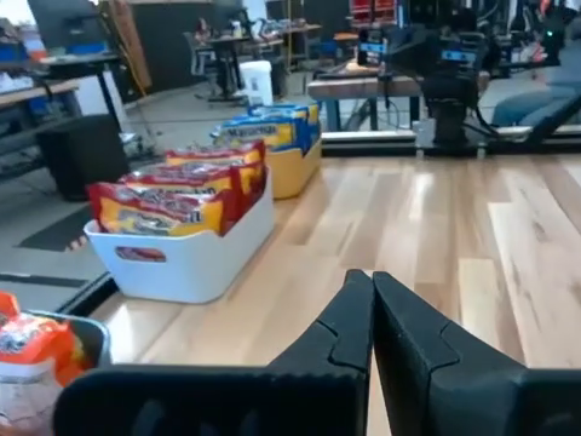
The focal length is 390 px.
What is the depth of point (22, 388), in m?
0.20
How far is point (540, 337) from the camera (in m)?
0.32
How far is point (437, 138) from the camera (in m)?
0.73
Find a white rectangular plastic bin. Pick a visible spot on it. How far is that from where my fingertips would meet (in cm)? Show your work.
Where the fingertips would meet: at (375, 290), depth ≈ 11.0 cm
White rectangular plastic bin: at (197, 270), depth ≈ 37.7 cm
Forward = object depth - fingertip depth = 37.7 - 11.0 = 26.7 cm
Right of the fingertips ≈ -14.6 cm
Down from the fingertips ≈ 2.8 cm
Straight-line distance = sqrt(forward^2 + right^2 + down^2) = sqrt(26.7^2 + (-14.6)^2 + 2.8^2) = 30.6 cm
